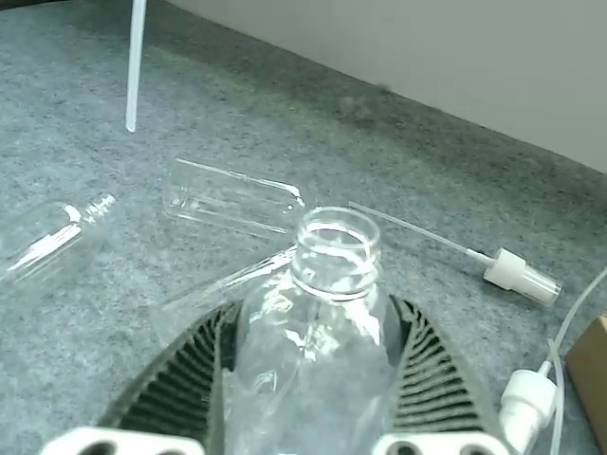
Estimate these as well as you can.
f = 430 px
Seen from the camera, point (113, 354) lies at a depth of 218 mm.
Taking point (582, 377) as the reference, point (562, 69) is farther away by 164 mm.
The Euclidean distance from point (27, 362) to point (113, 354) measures 40 mm.
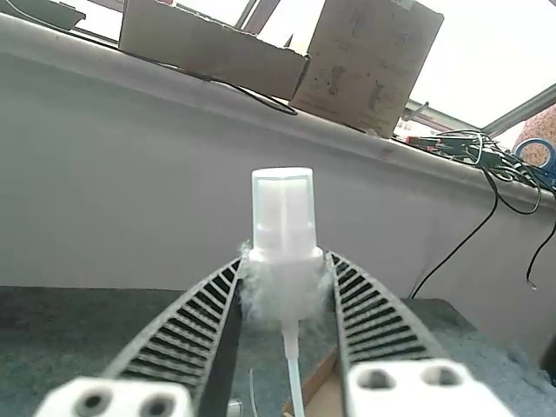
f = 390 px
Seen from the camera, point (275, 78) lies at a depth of 437 mm.
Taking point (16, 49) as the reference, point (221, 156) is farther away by 117 mm.
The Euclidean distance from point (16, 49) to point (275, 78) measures 250 mm.
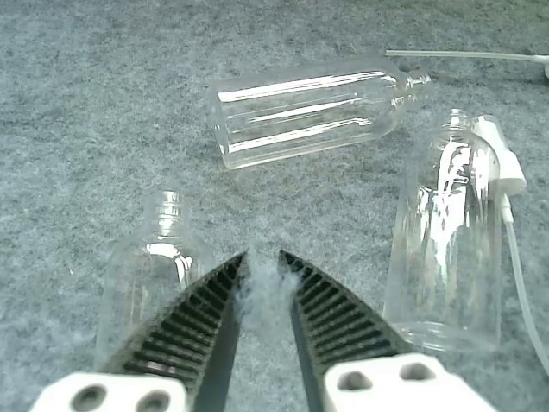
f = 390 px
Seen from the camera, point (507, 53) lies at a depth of 256 mm.
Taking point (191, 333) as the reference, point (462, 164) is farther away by 82 mm.
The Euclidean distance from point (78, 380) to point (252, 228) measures 120 mm.
